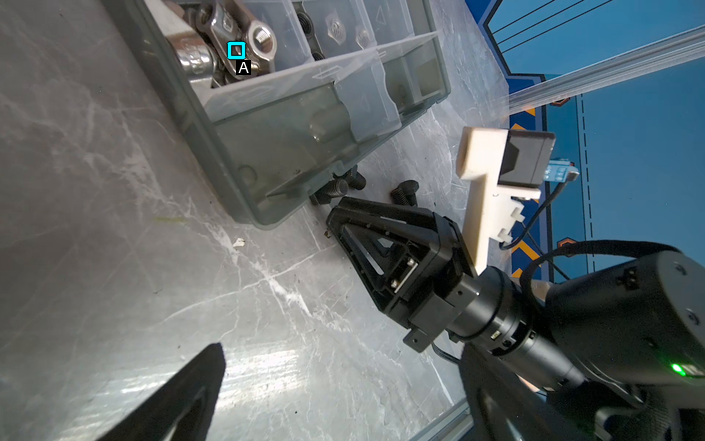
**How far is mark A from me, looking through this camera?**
0.154 m.

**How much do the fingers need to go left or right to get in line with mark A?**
Left 0.065 m.

